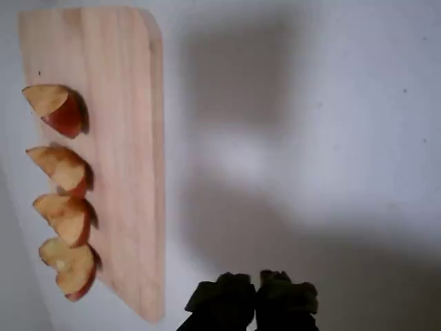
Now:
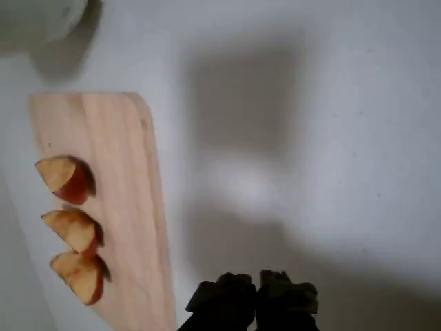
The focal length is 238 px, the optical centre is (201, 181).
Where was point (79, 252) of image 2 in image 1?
[66, 192]
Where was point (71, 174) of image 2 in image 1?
[62, 101]
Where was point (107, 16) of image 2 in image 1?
out of view
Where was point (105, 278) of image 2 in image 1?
[92, 223]
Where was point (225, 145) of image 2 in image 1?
[248, 74]
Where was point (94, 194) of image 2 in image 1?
[86, 130]
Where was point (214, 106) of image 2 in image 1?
[242, 23]
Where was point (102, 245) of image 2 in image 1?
[91, 189]
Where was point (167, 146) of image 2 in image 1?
[178, 76]
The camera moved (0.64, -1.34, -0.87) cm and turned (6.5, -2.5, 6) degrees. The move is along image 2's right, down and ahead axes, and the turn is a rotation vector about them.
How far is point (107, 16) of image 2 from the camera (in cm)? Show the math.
Same point in image 1: out of view, so can't triangulate
Estimated depth ≈ 10.0 cm
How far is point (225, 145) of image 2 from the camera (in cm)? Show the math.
Same point in image 1: (248, 74)
Lens distortion: small
With the camera's turn undone = (248, 74) rotated by (-6.5, 2.5, -6) degrees = (247, 100)
Disparity in y = 100 - 145 = -45 px
Pixels from centre = 100 - 181 = -81 px
Depth = (focal length * move down - pixels from centre * move ahead) / disparity = (238 * (-1.34) - (-81) * (-0.87)) / (-45) = (-318.92 - 70.47) / (-45) = -389.39 / (-45) = 8.7 cm
